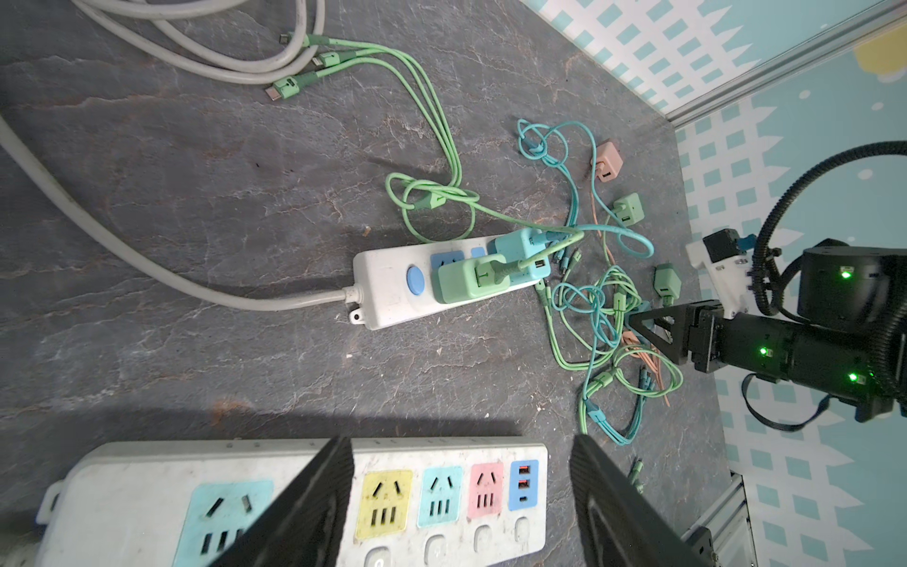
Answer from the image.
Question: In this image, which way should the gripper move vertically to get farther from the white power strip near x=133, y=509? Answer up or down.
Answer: Up

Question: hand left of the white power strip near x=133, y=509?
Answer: No

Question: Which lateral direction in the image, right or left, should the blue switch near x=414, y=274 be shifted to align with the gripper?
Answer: Right

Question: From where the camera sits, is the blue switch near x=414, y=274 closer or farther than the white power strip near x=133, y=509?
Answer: Farther

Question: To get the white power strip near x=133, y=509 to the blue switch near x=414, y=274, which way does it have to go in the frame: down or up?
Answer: Up

